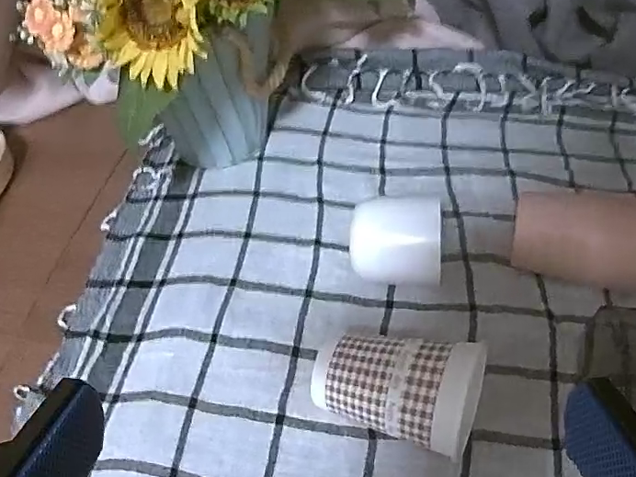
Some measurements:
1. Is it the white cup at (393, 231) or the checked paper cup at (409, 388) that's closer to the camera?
checked paper cup
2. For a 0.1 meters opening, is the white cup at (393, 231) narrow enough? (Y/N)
Y
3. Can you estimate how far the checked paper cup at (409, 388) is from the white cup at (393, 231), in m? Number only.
0.125
